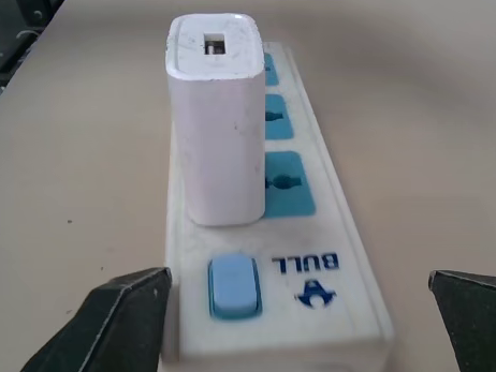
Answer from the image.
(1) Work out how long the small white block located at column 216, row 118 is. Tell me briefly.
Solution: Roughly 5.9 cm at its longest.
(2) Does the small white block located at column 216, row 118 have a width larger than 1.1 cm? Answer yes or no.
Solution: Yes.
